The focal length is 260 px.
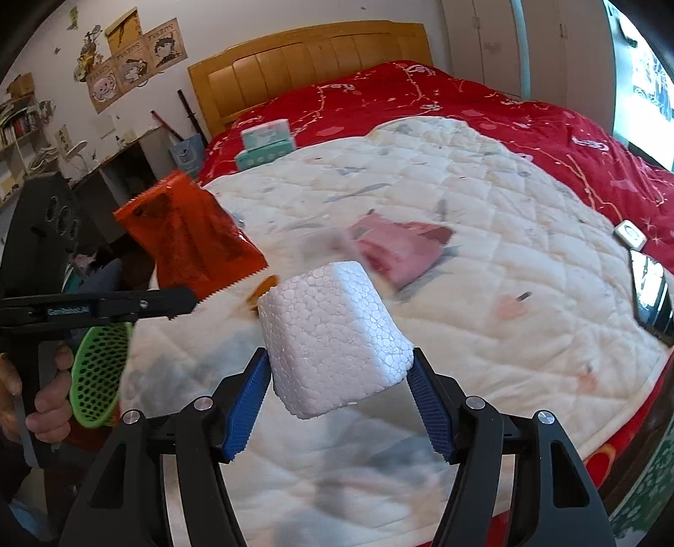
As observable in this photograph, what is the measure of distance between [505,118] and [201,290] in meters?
1.08

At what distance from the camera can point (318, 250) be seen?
11.74 inches

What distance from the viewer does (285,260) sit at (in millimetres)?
296

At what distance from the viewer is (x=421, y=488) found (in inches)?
4.45

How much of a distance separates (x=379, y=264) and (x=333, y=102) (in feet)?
4.15

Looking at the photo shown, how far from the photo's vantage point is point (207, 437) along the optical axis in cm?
5.8

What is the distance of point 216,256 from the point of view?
0.526 ft

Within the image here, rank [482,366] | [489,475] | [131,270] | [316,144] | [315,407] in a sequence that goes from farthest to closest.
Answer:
1. [131,270]
2. [316,144]
3. [482,366]
4. [315,407]
5. [489,475]

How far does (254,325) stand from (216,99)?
1787 mm

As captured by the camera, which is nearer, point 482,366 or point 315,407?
point 315,407

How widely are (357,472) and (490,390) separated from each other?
101mm

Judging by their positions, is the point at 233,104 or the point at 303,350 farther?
the point at 233,104

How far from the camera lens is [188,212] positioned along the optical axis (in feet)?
0.48

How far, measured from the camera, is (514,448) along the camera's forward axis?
5.6 cm

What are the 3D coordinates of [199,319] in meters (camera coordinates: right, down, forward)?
(-0.139, 0.045, 0.236)

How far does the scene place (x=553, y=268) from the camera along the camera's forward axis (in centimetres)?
19.0

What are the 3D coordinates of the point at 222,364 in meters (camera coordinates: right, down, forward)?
(-0.096, 0.075, 0.195)

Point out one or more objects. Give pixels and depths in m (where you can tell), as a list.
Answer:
- pink wrapper (397, 250): 0.229 m
- green mesh basket (99, 376)
- white styrofoam block (333, 337): 0.102 m
